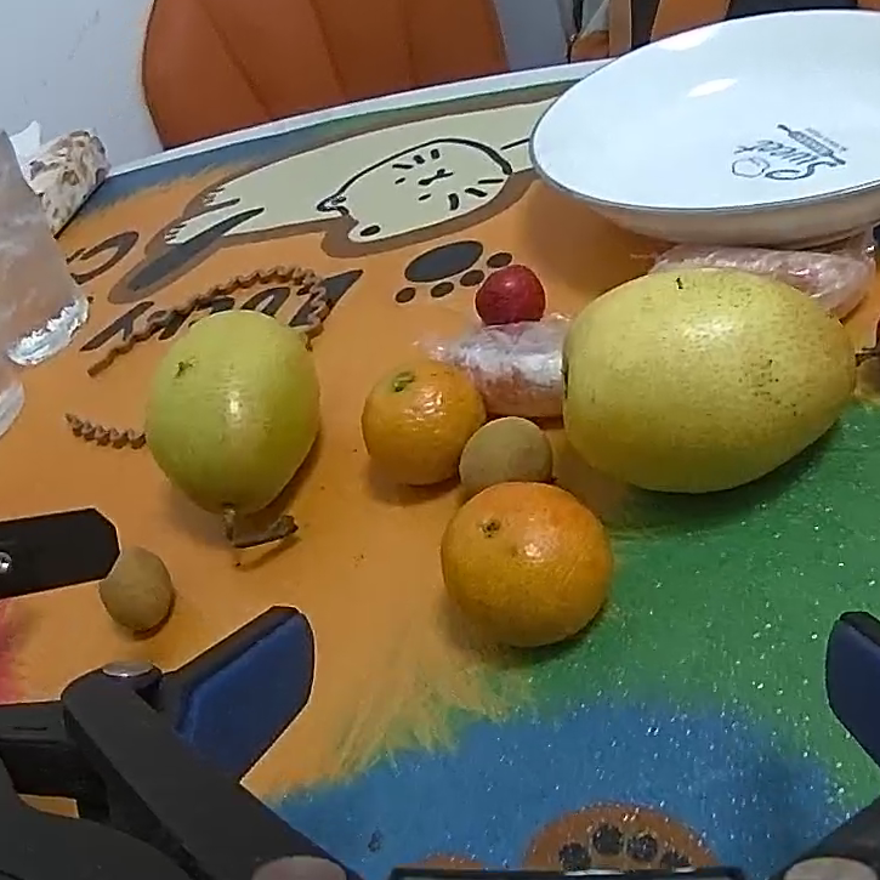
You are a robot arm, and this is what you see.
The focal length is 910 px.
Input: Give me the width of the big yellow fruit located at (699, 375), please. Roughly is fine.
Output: 77 millimetres
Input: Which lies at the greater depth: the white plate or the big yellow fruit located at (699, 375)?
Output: The white plate
